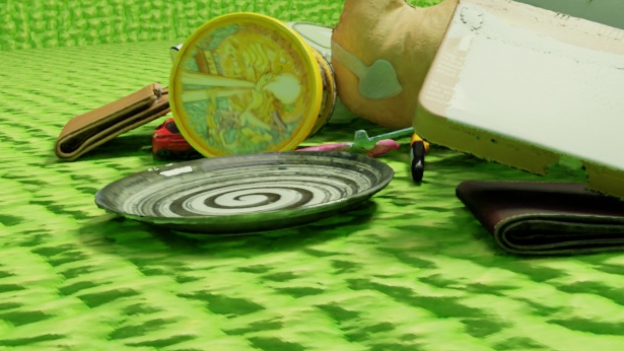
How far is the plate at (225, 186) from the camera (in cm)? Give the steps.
Opposite edges: (94, 203), (392, 178)
Real size: about 18.3 cm
Apparent size = sqrt((392 - 94)^2 + (203 - 178)^2) = 299 px
Focal length: about 930 px
Depth = focal length * real size / apparent size = 930 * 18.3 / 299 = 56.9 cm
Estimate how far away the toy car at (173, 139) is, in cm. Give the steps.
Opposite edges: (153, 155), (201, 156)
Real size: about 4.1 cm
Apparent size = sqrt((201 - 153)^2 + (156 - 155)^2) = 48 px
Depth = focal length * real size / apparent size = 930 * 4.1 / 48 = 79.4 cm
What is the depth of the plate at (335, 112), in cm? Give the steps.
Opposite edges: (170, 54), (353, 117)
Real size: about 19.3 cm
Apparent size = sqrt((353 - 170)^2 + (117 - 54)^2) = 194 px
Depth = focal length * real size / apparent size = 930 * 19.3 / 194 = 92.5 cm
